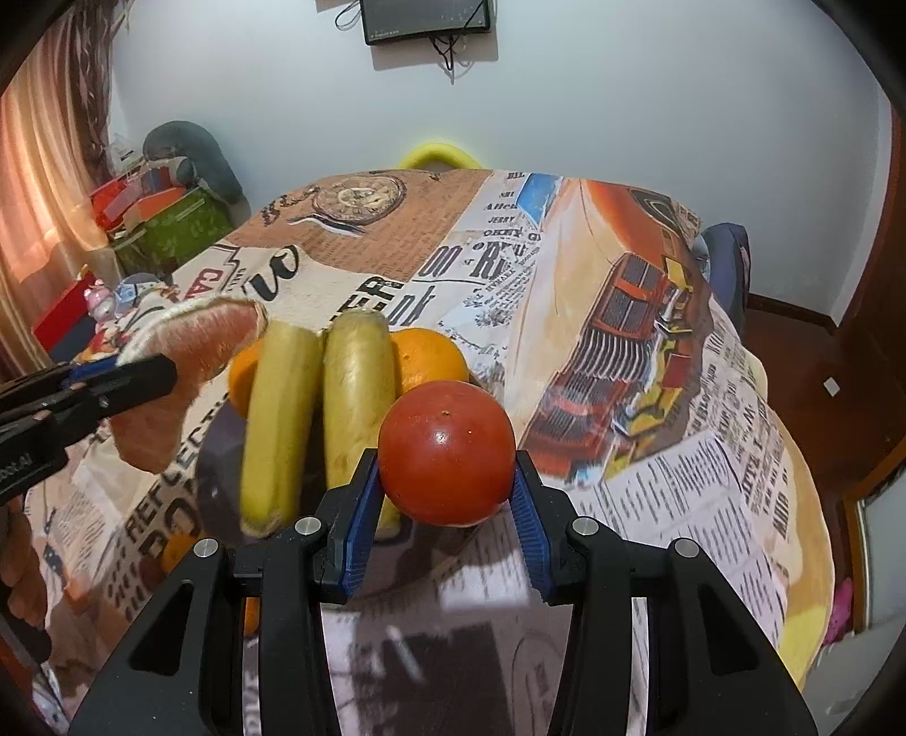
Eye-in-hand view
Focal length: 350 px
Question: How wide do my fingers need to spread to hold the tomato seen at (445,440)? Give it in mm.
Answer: Something like 42 millimetres.

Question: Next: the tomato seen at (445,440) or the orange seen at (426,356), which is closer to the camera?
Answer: It's the tomato.

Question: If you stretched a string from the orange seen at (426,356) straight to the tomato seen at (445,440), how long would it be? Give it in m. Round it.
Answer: approx 0.10 metres

